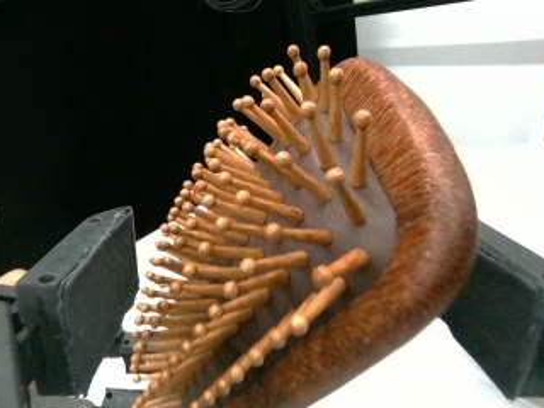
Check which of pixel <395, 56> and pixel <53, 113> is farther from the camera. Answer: Pixel <395, 56> sits farther back.
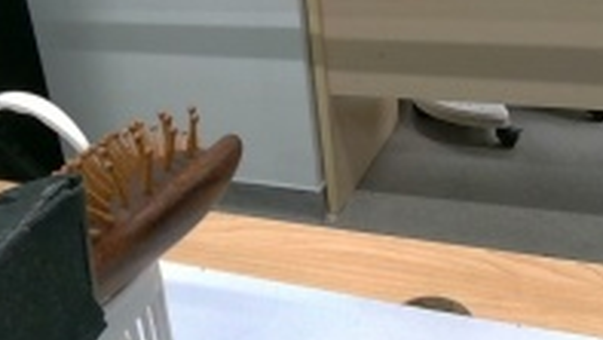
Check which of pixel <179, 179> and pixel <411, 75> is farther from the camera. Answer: Pixel <411, 75> sits farther back.
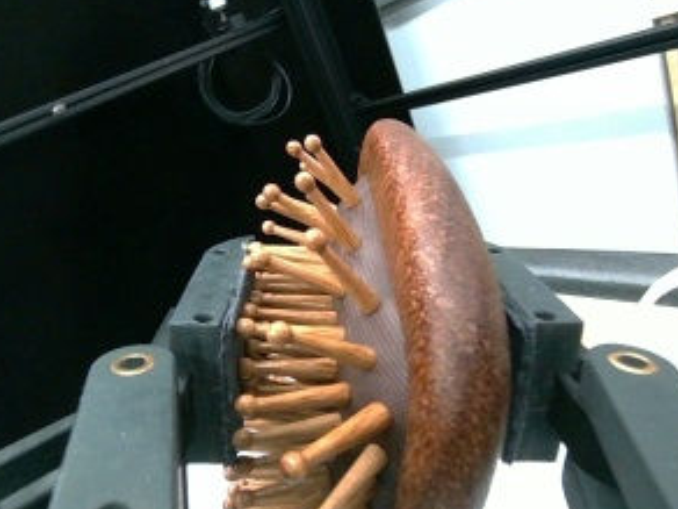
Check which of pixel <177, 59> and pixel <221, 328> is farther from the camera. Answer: Pixel <177, 59> sits farther back.
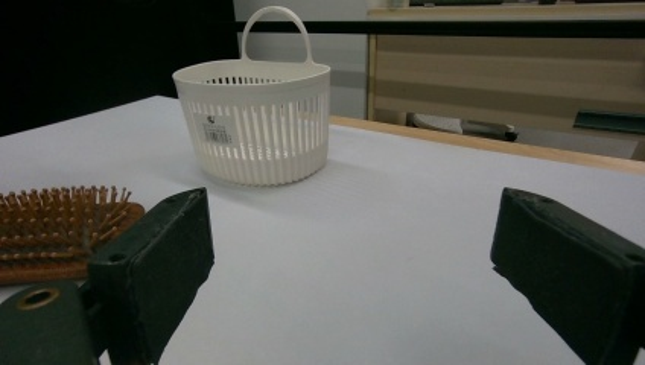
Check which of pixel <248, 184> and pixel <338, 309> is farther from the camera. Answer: Pixel <248, 184> sits farther back.
